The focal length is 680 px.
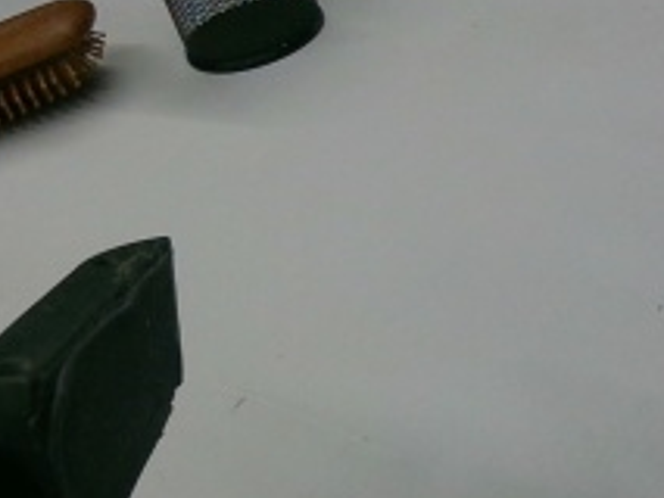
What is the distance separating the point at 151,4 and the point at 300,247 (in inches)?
12.50

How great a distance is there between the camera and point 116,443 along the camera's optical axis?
0.077 meters

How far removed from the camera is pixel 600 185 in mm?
229

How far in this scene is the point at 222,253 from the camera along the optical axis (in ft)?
0.840

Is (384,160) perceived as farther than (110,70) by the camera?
No

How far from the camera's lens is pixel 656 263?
19.8 cm

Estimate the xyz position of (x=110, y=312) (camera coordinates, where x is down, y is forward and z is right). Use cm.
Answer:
(0.7, 7.5, -2.4)

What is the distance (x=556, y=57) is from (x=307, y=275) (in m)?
0.158

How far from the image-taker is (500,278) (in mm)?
211

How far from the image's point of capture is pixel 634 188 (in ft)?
0.735

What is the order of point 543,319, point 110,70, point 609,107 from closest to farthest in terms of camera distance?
1. point 543,319
2. point 609,107
3. point 110,70

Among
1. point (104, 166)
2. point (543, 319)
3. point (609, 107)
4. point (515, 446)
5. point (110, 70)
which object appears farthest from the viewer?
point (110, 70)

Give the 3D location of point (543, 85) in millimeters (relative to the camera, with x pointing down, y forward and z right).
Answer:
(-70, 283, 91)

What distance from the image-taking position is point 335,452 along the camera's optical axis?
0.596 feet

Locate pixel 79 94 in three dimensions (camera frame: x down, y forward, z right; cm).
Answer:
(-8.9, 39.8, -14.5)

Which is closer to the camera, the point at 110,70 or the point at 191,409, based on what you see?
the point at 191,409

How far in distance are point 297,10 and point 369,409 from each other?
0.807 ft

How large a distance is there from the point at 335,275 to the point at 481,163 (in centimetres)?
7.4

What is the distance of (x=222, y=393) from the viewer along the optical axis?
0.207 m

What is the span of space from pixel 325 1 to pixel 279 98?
0.361ft

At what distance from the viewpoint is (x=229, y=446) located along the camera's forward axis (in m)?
0.193

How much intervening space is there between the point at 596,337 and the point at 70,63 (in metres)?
0.311

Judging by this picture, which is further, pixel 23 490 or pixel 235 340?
pixel 235 340
